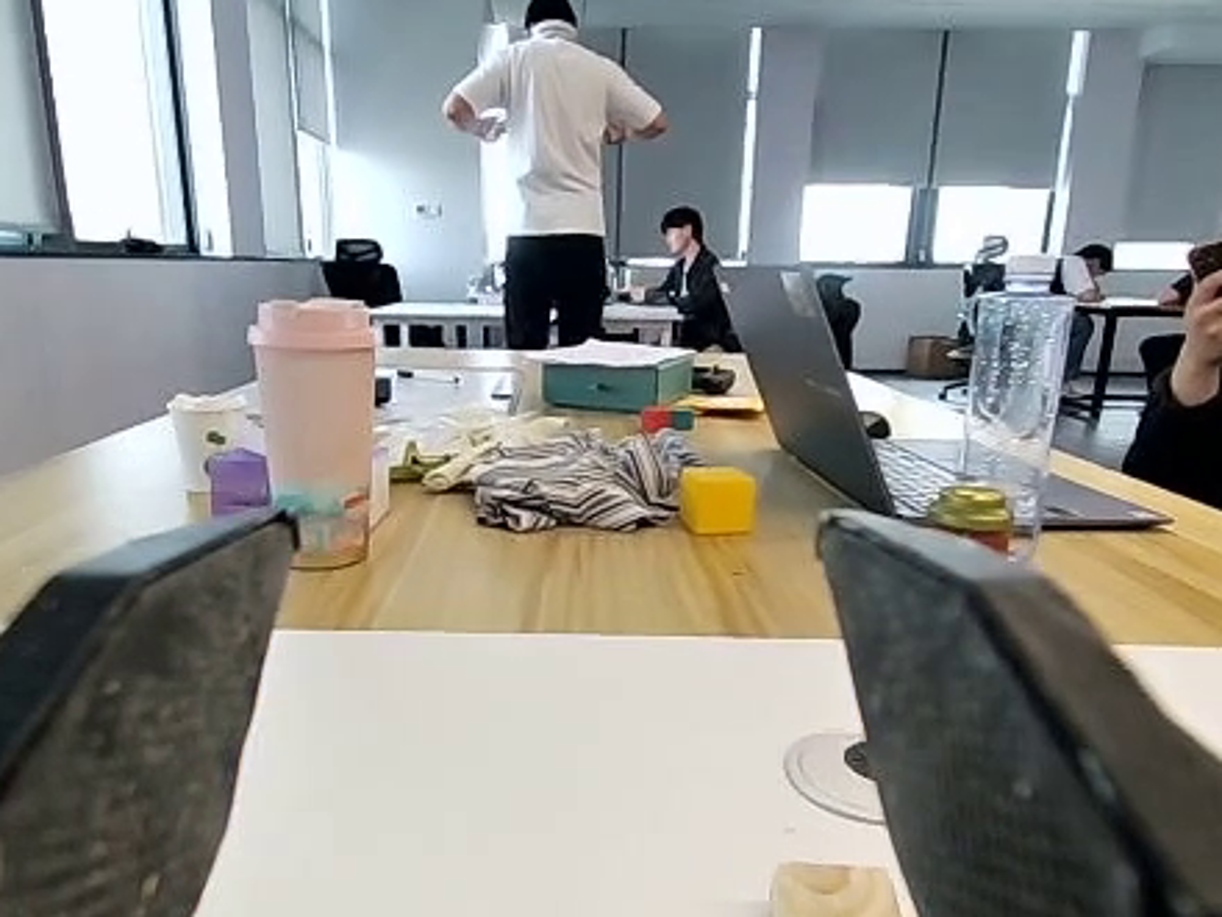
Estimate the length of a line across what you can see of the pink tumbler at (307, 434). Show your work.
Actual size ≈ 6.8 cm
Edges: (265, 434), (370, 434)
Apparent size = 370 - 265 = 105 px
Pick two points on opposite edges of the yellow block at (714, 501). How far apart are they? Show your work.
Actual size ≈ 5.5 cm
Edges: (681, 501), (756, 501)
Apparent size = 756 - 681 = 75 px
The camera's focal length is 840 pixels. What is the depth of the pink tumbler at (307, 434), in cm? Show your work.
Distance = focal length * actual size / apparent size = 840 * 6.8 / 105 = 54.4 cm
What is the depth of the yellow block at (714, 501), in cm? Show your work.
Distance = focal length * actual size / apparent size = 840 * 5.5 / 75 = 61.6 cm
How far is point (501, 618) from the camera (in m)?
0.476
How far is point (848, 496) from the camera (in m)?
0.727
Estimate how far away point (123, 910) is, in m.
0.064
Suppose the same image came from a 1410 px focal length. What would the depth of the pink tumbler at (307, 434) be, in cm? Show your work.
Distance = focal length * actual size / apparent size = 1410 * 6.8 / 105 = 91.3 cm
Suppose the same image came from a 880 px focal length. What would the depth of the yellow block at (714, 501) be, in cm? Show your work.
Distance = focal length * actual size / apparent size = 880 * 5.5 / 75 = 64.5 cm
